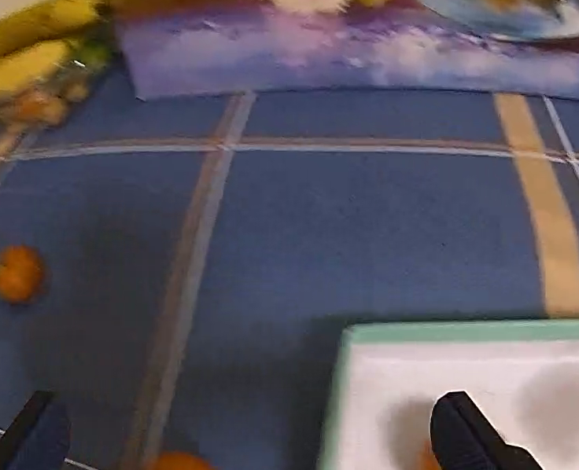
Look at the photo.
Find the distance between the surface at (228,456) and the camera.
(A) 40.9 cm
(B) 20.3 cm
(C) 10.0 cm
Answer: B
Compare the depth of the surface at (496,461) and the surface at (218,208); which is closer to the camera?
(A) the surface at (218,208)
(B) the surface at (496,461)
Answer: B
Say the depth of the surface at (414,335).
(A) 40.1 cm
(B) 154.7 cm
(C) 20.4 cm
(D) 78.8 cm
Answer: C
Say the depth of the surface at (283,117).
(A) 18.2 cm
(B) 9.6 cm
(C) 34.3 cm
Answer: C
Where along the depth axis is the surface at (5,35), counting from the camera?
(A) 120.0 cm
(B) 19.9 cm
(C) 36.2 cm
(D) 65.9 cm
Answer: C
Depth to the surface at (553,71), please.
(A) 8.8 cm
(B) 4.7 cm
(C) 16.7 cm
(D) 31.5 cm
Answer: D
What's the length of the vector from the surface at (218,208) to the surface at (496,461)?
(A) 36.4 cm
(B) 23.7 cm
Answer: B
